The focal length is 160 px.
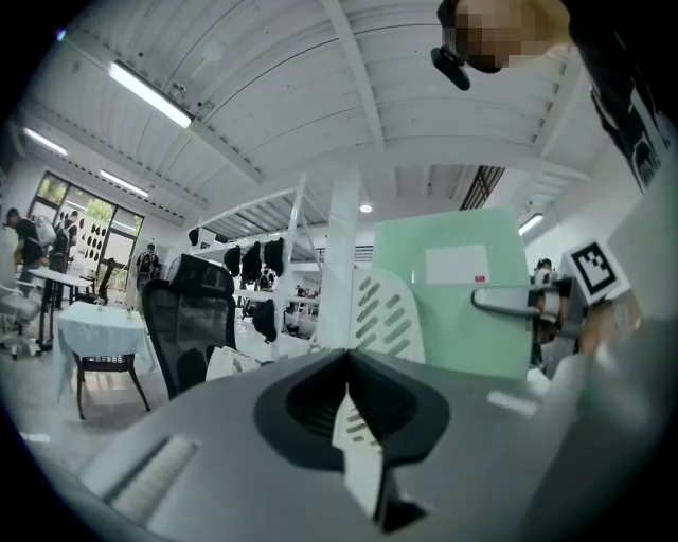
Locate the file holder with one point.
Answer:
(388, 314)

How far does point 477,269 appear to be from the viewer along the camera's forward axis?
17.8 cm

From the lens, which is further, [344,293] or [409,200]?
[409,200]

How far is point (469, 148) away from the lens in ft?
4.169

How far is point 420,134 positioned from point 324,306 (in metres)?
2.165

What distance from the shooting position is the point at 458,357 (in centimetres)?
15.8

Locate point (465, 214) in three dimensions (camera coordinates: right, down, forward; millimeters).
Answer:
(192, -87, 206)

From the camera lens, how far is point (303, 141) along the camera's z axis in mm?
1671

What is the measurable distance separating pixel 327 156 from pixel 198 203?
321.8 cm

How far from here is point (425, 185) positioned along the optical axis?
577.7 centimetres

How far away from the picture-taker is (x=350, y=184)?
1.589 m

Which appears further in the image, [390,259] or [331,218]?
[331,218]

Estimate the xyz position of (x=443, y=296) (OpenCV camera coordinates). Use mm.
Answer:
(138, 37, 196)

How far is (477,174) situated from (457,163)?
7.998 ft

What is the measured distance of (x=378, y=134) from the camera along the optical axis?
1.356 metres

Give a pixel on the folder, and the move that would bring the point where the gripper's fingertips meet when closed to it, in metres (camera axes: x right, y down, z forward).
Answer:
[466, 317], offset (0.149, 0.006, 0.059)

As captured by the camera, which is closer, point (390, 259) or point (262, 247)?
point (390, 259)

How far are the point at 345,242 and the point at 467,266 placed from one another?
1.286 meters

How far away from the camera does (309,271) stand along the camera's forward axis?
24.808 feet
